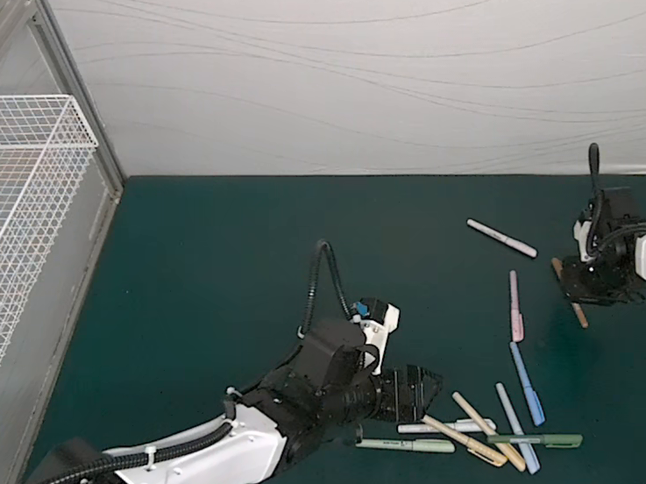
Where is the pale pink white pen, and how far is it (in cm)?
(500, 237), 115.3 cm
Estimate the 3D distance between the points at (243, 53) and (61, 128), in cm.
39.0
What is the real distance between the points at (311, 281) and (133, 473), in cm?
26.4
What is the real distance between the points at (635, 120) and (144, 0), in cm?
87.0
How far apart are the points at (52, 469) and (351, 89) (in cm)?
79.8
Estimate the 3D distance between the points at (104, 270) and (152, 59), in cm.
37.9
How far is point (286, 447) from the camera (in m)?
0.62
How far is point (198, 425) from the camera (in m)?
0.57
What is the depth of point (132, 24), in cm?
100.9
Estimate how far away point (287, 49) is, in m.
1.06
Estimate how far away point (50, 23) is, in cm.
99.2
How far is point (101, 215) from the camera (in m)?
1.22
